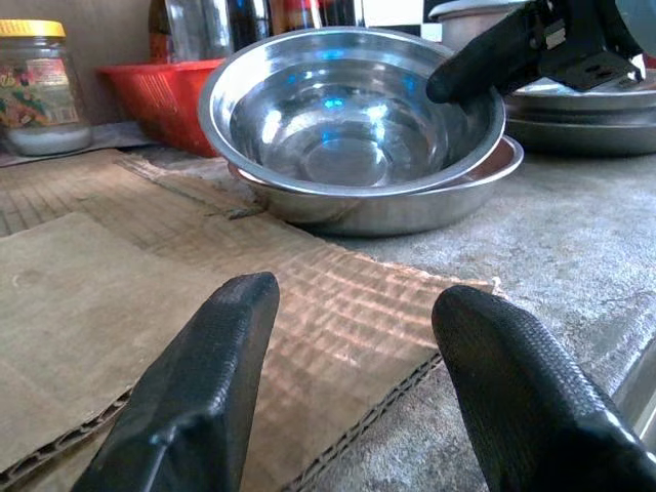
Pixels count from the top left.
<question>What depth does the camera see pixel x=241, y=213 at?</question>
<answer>Around 22.1 cm.</answer>
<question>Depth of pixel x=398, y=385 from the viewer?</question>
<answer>Around 10.4 cm.</answer>
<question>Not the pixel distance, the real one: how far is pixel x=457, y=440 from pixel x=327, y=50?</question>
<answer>Around 21.9 cm.</answer>
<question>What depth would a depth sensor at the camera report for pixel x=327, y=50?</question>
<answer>Around 24.4 cm.</answer>
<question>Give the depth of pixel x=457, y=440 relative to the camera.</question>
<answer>Around 9.9 cm.</answer>
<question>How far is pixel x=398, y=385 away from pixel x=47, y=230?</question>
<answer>Around 18.2 cm.</answer>
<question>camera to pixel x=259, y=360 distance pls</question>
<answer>Around 9.9 cm.</answer>
